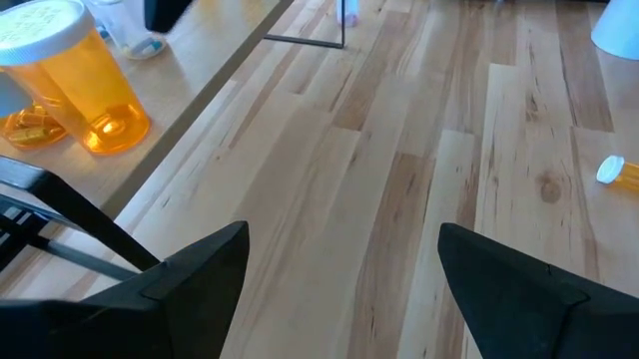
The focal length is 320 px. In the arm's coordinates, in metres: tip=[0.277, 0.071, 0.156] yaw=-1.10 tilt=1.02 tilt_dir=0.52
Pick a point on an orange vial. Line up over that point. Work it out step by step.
Orange vial: pixel (617, 173)
Where the gripper would land: (353, 349)
Offset right in the image ~ 0.258 m
Offset up in the image ~ 0.144 m
Image right, in the arm's axes = (cos(yaw), sin(yaw)) = (cos(-1.10), sin(-1.10)) = (0.454, -0.891)
Image up, in the arm's axes = (-sin(yaw), cos(yaw)) = (0.891, 0.454)
Move = offset right * image right + offset up * image up = 0.258 * (0.454, -0.891) + 0.144 * (0.891, 0.454) = (0.245, -0.165) m
New position = tip + move = (0.277, 0.071) + (0.245, -0.165) = (0.522, -0.094) m
Length of the move = sqrt(0.245**2 + (-0.165)**2) = 0.295 m
Lined up to begin with (within 0.02 m)? 0.295 >= 0.02, so no
